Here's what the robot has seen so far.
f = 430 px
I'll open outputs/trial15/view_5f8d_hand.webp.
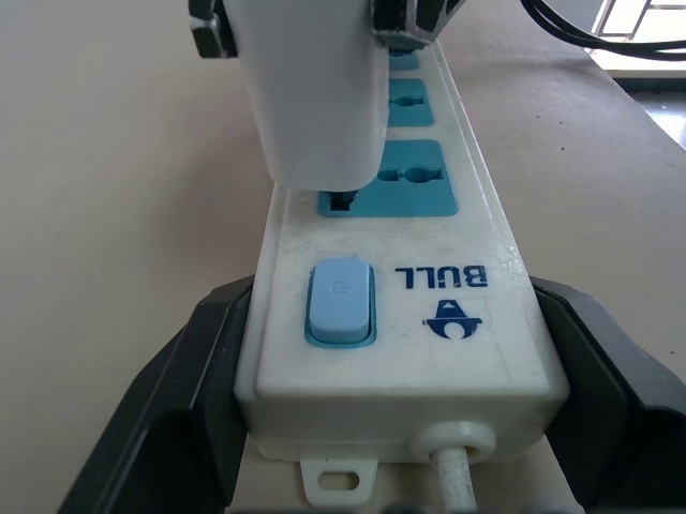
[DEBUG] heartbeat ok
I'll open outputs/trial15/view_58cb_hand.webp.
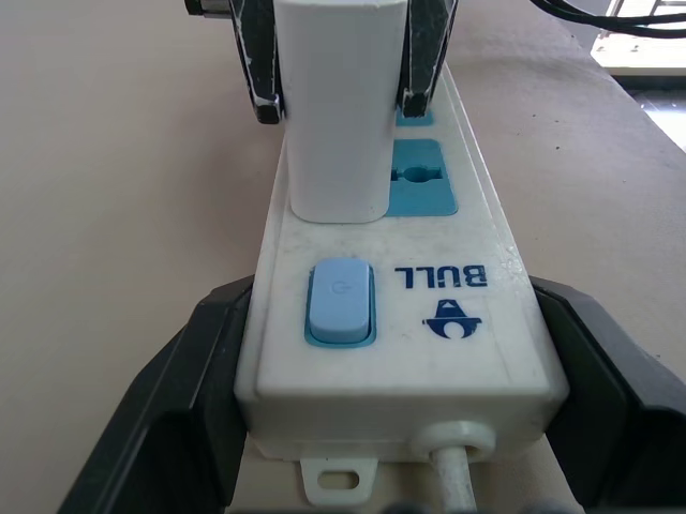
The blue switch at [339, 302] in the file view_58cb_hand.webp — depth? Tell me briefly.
Maybe 8.1 centimeters.

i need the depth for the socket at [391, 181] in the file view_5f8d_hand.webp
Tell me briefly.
11.0 centimeters.

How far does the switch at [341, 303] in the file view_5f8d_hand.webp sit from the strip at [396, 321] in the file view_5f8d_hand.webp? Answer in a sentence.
I get 1.1 centimeters.

